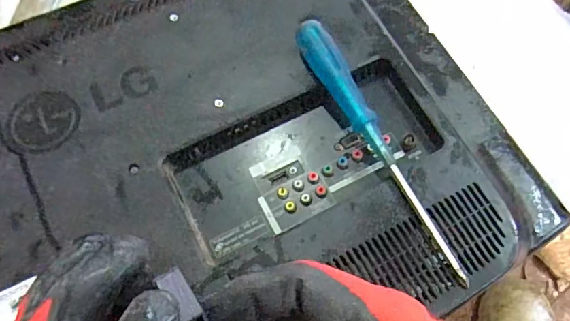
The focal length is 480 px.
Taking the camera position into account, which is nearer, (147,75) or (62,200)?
(62,200)

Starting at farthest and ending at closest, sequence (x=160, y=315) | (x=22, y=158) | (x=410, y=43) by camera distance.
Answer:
1. (x=410, y=43)
2. (x=22, y=158)
3. (x=160, y=315)

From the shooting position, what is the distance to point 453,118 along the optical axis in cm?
42.2

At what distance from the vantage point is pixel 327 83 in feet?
1.293

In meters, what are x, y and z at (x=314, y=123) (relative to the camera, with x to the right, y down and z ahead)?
(0.028, -0.032, 0.422)

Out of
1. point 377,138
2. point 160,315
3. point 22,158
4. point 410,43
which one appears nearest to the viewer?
point 160,315

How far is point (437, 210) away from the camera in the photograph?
0.354 m

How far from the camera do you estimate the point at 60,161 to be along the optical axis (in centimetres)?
41.3

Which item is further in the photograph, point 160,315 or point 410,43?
point 410,43

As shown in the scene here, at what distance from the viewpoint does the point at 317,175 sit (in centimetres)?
39.8

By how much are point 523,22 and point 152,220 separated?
0.441m

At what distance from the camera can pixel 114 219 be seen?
1.255ft

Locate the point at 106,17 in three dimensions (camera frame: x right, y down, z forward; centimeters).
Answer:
(-15.9, -12.9, 48.3)

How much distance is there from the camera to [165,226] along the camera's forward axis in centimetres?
38.1

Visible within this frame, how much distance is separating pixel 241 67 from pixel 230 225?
0.455 ft

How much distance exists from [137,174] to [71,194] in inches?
1.93

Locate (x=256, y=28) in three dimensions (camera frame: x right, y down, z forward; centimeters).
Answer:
(-2.3, -11.7, 44.4)

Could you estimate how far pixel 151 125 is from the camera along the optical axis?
1.375 feet

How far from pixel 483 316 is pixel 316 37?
459 millimetres

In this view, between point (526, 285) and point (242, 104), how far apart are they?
1.551 feet

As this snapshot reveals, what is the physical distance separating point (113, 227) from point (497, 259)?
28.8 centimetres

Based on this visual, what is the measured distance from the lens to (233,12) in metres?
0.455

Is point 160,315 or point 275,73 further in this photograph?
point 275,73
